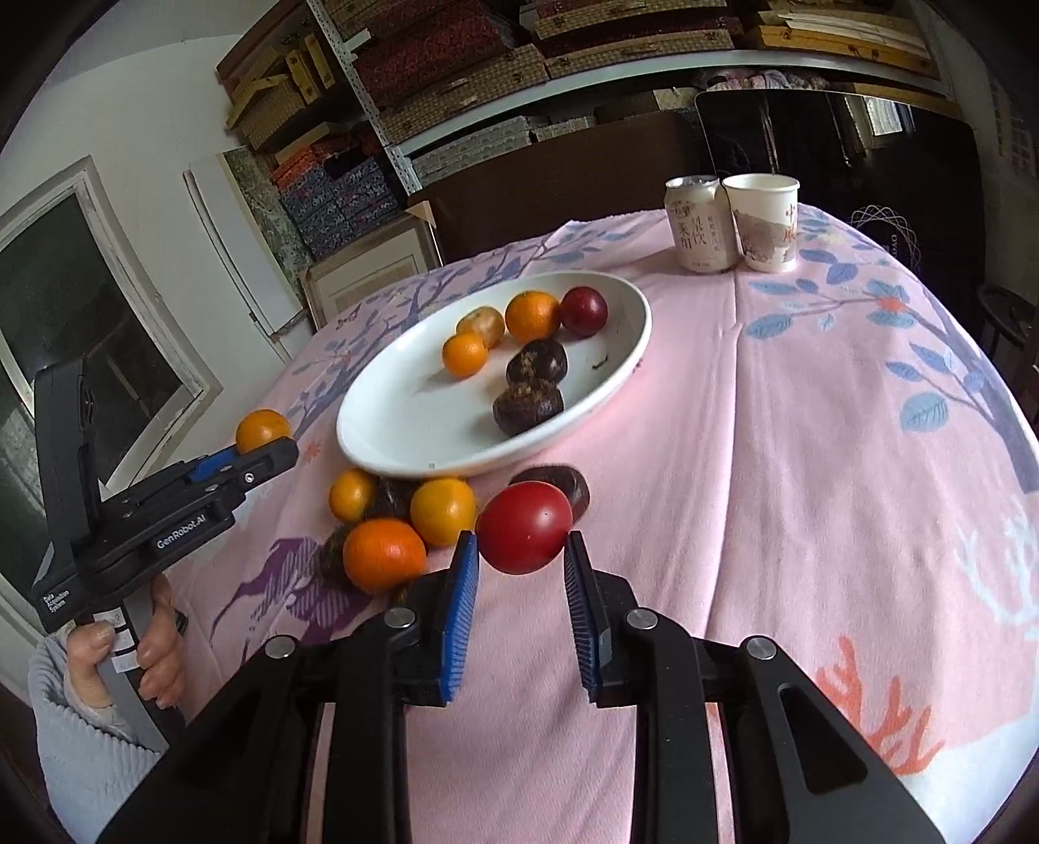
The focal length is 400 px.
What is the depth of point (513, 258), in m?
0.513
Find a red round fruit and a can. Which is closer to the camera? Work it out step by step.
Red round fruit: at (525, 526), depth ~ 11.6 cm
Can: at (694, 200), depth ~ 28.4 cm
Compare the depths: 11.6 < 28.4
Closer: red round fruit
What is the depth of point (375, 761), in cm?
4.1
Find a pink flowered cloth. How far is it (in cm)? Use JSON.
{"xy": [813, 467], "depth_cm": 15.8}
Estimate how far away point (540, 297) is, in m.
0.306
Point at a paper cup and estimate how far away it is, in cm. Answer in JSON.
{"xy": [763, 200], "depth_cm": 24.2}
